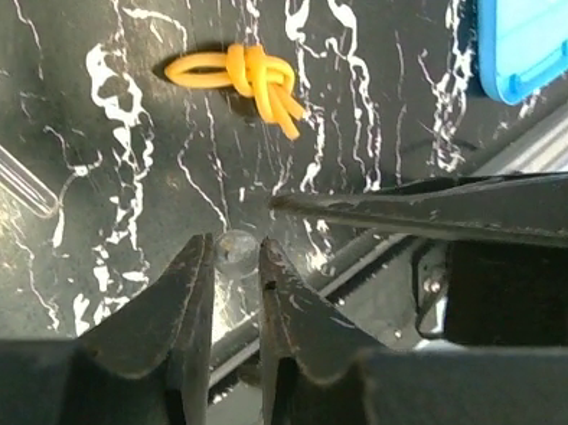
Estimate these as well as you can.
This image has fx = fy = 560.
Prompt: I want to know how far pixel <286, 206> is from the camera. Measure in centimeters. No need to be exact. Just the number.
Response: 18

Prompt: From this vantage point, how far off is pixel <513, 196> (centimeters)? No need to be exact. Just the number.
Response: 16

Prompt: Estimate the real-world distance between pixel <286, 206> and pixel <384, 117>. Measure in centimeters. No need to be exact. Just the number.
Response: 28

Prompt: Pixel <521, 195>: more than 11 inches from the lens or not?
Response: nope

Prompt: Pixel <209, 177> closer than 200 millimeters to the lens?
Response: nope

